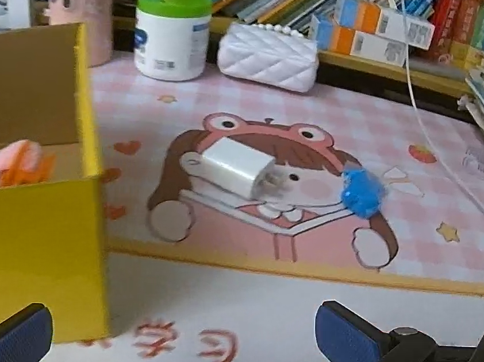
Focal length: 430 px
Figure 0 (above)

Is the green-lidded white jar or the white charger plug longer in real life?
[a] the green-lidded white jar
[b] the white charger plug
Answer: a
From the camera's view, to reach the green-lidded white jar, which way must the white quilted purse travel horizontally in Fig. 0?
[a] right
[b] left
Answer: b
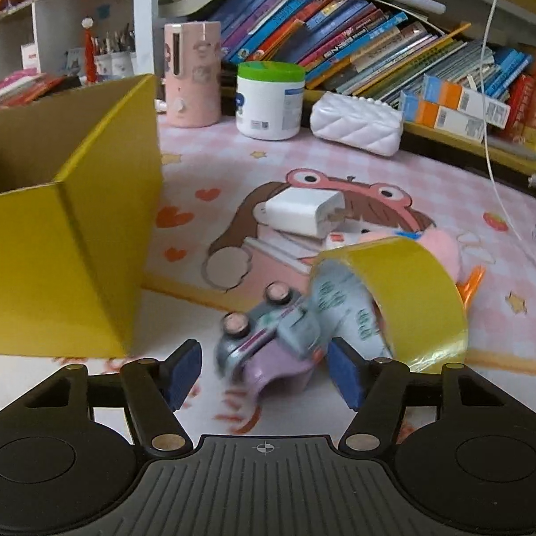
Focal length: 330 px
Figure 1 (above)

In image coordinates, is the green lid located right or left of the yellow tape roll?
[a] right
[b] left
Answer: b
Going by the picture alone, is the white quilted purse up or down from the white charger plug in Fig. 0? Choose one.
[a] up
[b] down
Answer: a
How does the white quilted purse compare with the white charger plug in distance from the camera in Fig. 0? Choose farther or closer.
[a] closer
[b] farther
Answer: b
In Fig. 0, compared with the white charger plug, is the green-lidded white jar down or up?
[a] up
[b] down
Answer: a
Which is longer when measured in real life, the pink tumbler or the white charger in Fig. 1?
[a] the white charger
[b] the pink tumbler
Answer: b
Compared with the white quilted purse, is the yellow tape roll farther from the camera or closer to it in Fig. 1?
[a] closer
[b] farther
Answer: a
